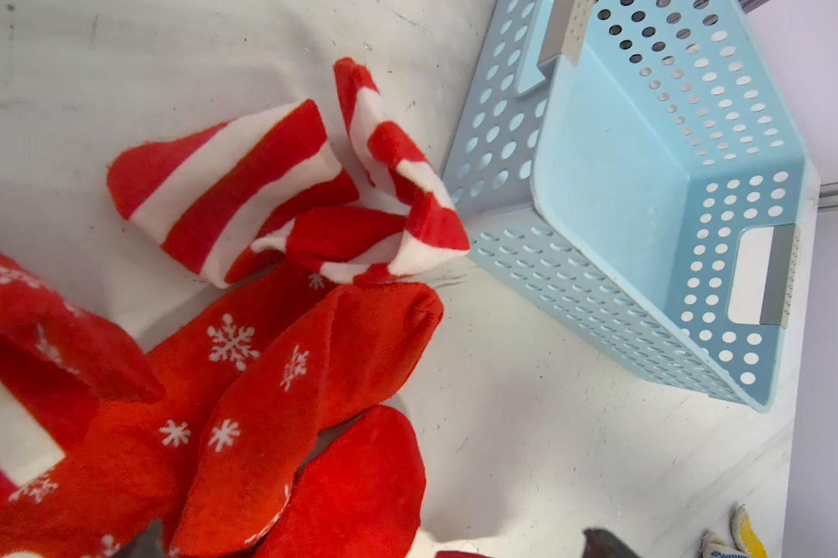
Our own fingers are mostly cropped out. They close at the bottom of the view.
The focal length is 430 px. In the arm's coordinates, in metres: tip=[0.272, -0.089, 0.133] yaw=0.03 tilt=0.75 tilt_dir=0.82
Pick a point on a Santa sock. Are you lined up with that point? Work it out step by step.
Santa sock: at (245, 479)
Going straight down, the gripper lands at: (281, 474)
Offset right in the picture: about -0.010 m
Offset up in the picture: about -0.002 m
Picture right, in the arm's axes = (cos(yaw), sin(yaw)) = (cos(0.03), sin(0.03)) = (1.000, 0.030)
Picture up, in the arm's axes = (-sin(yaw), cos(yaw)) = (-0.030, 1.000)
Move = offset right * picture right + offset up * picture up = -0.010 * (1.000, 0.030) + (-0.002) * (-0.030, 1.000) = (-0.010, -0.002) m
Goal = tip + move = (0.272, -0.089) + (-0.010, -0.002) = (0.262, -0.091) m
Length of the move = sqrt((-0.010)^2 + (-0.002)^2) = 0.010 m
Lined up (within 0.02 m)? 0.010 < 0.02, so yes
